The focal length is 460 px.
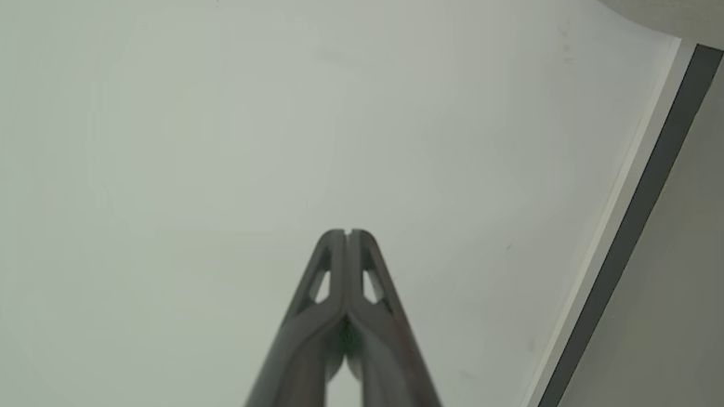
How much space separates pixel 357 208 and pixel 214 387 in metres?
0.430

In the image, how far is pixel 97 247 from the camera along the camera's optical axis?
0.629 meters

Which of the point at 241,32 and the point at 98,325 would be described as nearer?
the point at 241,32

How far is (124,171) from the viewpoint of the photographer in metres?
0.581

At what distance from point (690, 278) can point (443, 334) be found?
0.360 m

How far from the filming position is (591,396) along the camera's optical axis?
76.5 centimetres

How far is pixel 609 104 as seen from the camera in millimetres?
591

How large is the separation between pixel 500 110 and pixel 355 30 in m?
0.209

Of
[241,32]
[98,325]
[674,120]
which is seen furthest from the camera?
[98,325]

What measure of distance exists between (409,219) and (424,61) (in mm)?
218

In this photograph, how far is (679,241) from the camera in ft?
2.035

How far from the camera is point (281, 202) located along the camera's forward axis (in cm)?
62.0

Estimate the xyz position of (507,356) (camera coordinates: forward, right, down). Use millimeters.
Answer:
(791, 253, 269)

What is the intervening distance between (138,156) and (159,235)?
119 millimetres

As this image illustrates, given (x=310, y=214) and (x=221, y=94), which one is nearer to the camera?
(x=221, y=94)

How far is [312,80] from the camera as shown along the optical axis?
1.795ft

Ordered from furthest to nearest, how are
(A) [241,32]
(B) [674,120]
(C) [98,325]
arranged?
(C) [98,325]
(B) [674,120]
(A) [241,32]

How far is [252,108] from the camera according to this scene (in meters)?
0.557

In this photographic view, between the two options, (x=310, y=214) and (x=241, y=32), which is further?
(x=310, y=214)

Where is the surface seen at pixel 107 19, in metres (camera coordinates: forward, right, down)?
(0.496, -0.286, -0.207)

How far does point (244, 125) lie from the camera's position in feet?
1.858

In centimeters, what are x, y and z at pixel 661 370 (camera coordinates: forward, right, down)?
(63.1, 42.1, 23.6)

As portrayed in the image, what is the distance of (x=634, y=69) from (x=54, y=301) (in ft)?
2.872
